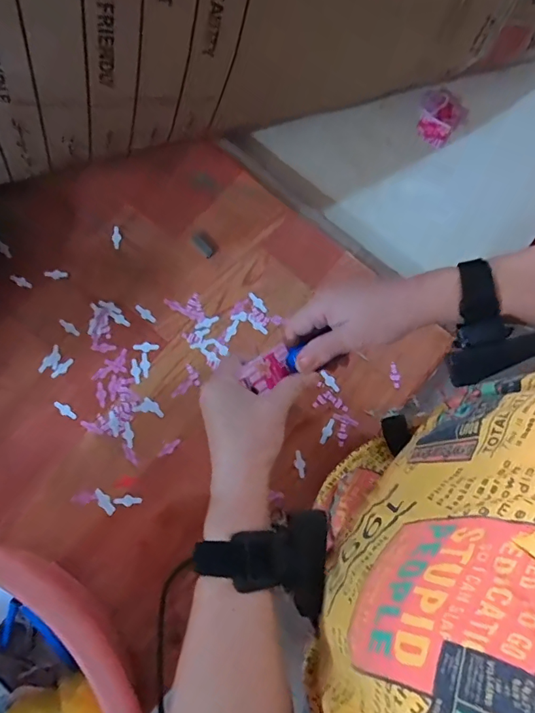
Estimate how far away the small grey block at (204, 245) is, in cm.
59.0
